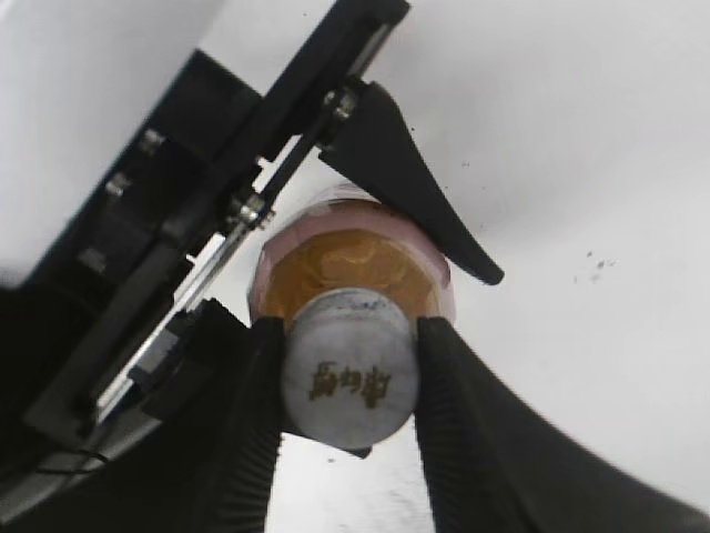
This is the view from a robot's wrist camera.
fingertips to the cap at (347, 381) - 1.6 cm.
